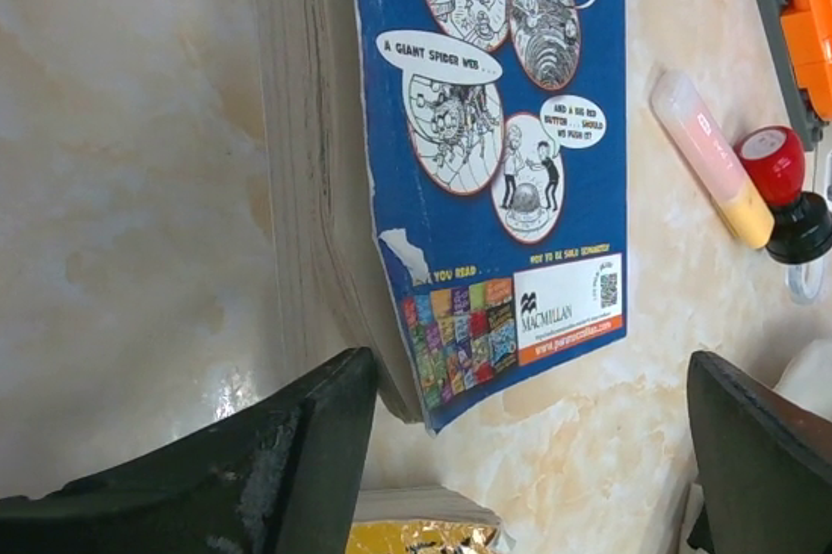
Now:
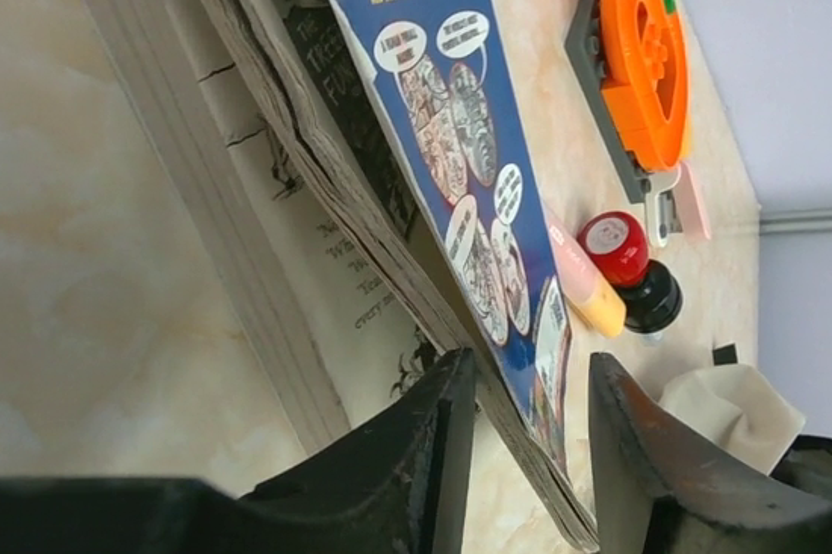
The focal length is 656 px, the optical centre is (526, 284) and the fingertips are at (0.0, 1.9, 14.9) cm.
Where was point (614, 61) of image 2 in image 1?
out of view
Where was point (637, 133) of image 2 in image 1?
[813, 68]
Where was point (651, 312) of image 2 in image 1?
[799, 238]
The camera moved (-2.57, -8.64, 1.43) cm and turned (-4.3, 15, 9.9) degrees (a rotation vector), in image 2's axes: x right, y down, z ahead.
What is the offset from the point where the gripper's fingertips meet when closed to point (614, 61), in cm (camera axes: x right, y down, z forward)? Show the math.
Match in image 1: out of view, so can't triangulate
Estimated depth ~ 35.4 cm
Right of the camera = (x - centre x) * depth / focal length = (614 - 526) * 35.4 / 656 = 4.7 cm
Down from the camera = (y - centre y) * depth / focal length = (61 - 284) * 35.4 / 656 = -12.0 cm
Offset = (right, down, depth) - fingertips = (4.7, -12.0, 35.4) - (0.0, 1.9, 14.9) = (4.7, -13.9, 20.5) cm
Would closing now pinch that exact spot? no
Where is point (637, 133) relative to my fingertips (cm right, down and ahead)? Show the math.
Match in image 1: (813, 68)
Lens distortion: small
With the camera's turn undone = (813, 68) rotated by (4.3, -15, -9.9) degrees = (589, -2)
Disparity in y = -2 - 133 = -135 px
Pixels from centre = -2 - 284 = -286 px
Depth = (focal length * move down - pixels from centre * move ahead) / disparity = (656 * (-8.64) - (-286) * 1.43) / (-135) = (-5667.84 - (-408.98)) / (-135) = -5258.86 / (-135) = 39.0 cm
Right of the camera = (x - centre x) * depth / focal length = (637 - 526) * 39.0 / 656 = 6.6 cm
Down from the camera = (y - centre y) * depth / focal length = (133 - 284) * 39.0 / 656 = -9.0 cm
Offset = (right, down, depth) - fingertips = (6.6, -9.0, 39.0) - (0.0, 1.9, 14.9) = (6.6, -10.9, 24.1) cm
Would closing now pinch that exact spot? no
